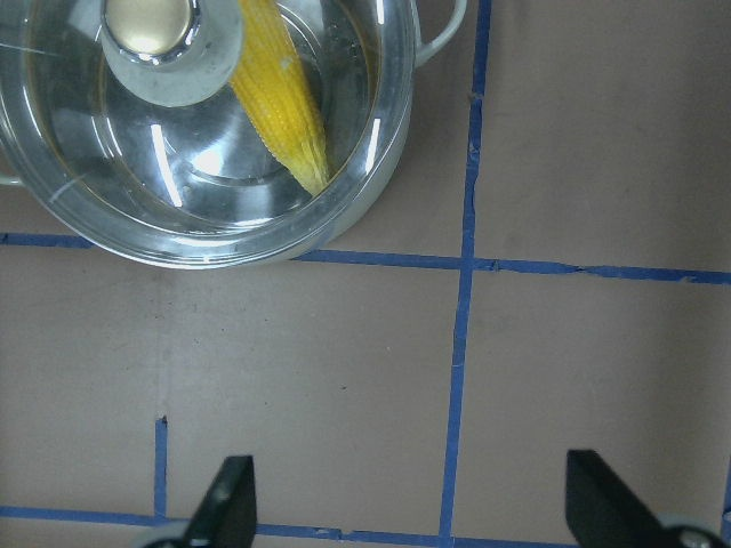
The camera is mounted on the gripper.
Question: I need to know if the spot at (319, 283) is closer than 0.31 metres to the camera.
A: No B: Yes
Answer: A: No

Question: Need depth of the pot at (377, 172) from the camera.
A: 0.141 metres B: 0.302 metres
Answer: B: 0.302 metres

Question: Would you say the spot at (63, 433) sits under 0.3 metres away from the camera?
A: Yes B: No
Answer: B: No

